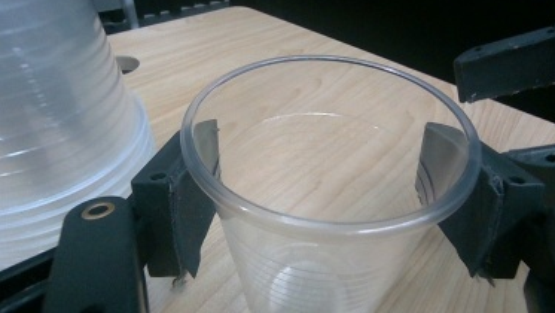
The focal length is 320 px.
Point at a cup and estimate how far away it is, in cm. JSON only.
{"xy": [322, 118], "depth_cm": 13.8}
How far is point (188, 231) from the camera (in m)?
0.080
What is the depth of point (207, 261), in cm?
17.4
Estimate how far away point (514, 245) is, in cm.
7.4
